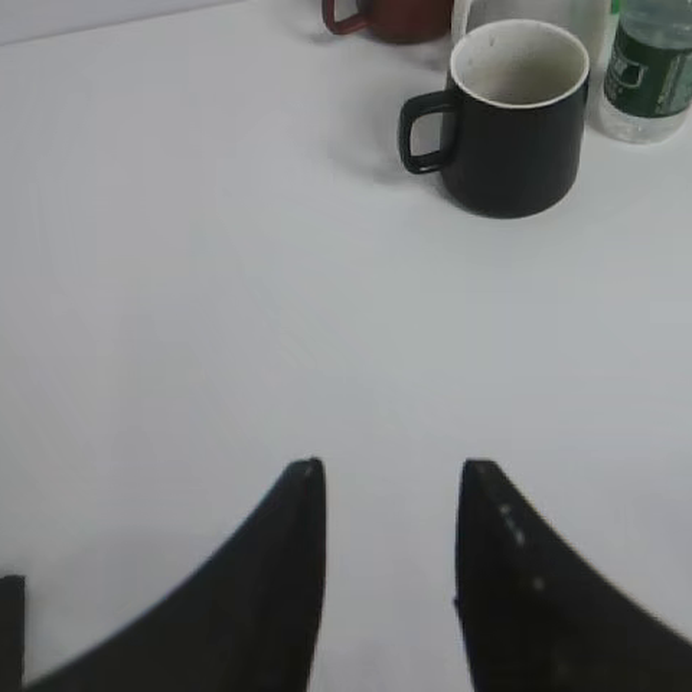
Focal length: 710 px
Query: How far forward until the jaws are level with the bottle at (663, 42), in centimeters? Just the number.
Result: 35.5
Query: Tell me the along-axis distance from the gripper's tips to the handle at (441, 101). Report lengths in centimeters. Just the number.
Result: 33.5
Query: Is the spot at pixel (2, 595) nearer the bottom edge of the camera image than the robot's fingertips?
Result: yes
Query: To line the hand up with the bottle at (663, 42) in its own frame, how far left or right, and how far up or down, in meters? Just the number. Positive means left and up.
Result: [-0.167, 0.075]
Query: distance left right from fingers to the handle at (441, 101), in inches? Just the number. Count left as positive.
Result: -1.4
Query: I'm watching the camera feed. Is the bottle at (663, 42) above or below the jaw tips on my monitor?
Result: above
